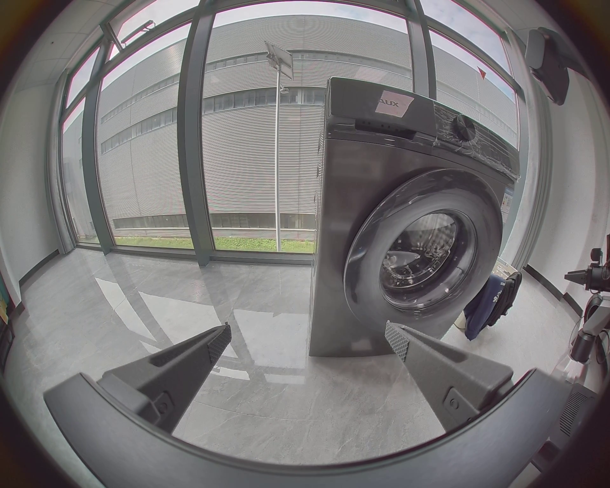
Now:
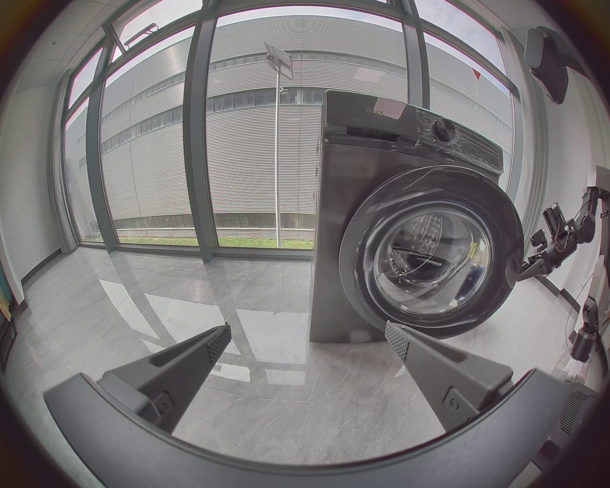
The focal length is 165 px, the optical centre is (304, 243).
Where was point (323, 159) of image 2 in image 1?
[326, 157]
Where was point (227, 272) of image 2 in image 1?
[224, 278]
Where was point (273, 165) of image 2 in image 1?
[273, 165]
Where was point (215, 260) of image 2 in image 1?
[211, 264]
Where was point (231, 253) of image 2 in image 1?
[228, 257]
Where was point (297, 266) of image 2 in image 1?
[297, 271]
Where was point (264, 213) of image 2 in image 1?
[263, 213]
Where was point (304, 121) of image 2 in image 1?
[305, 121]
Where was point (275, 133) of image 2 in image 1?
[275, 133]
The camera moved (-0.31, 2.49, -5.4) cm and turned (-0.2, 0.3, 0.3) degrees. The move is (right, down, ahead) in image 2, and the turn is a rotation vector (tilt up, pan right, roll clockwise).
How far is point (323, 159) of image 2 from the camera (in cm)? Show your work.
Same point in image 1: (326, 157)
Lens distortion: too large to triangulate
Estimated depth ≈ 33.7 cm
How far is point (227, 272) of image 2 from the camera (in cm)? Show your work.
Same point in image 1: (224, 278)
Lens distortion: small
With the camera's turn undone = (224, 278) rotated by (0.2, -0.3, -0.3) degrees = (223, 278)
Disparity in y = 278 - 272 = 6 px, too small to triangulate
Estimated depth ≈ 108.3 cm
